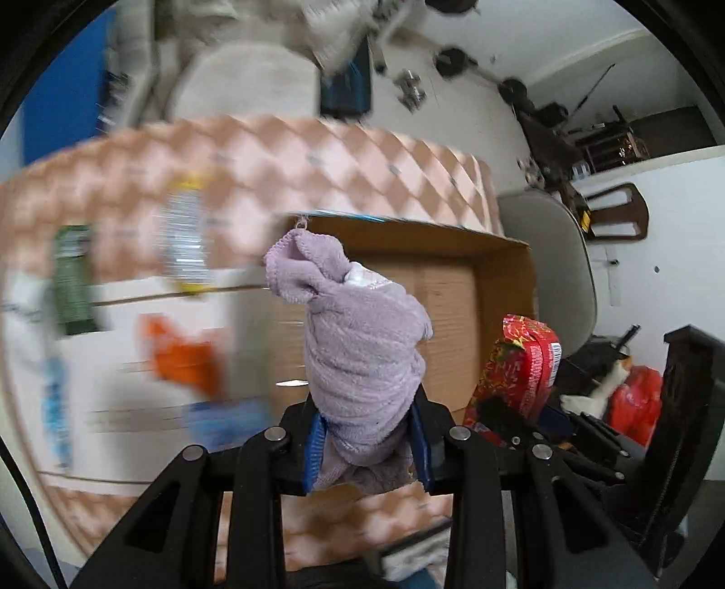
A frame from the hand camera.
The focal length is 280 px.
Compute the depth of the point at (x=345, y=415) in camera coordinates. Report lengths in inches. Answer: 3.1
Compute the depth of the point at (x=157, y=249) in camera coordinates. Report lengths in inches. Answer: 8.7
Compute the depth of the point at (x=234, y=438) in camera coordinates. Report lengths in inches. Answer: 9.7
Compute the depth of the point at (x=578, y=205) in camera coordinates. Report lengths in inches. Answer: 51.8
